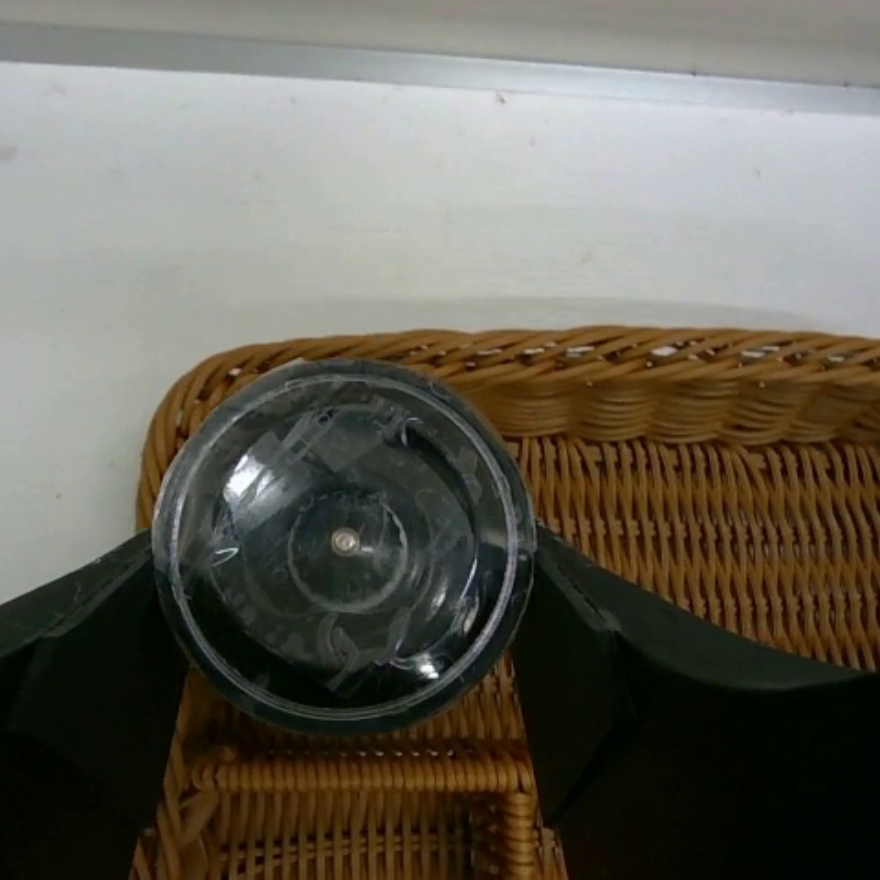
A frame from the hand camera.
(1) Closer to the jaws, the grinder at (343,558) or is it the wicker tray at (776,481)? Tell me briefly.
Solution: I'd say the grinder.
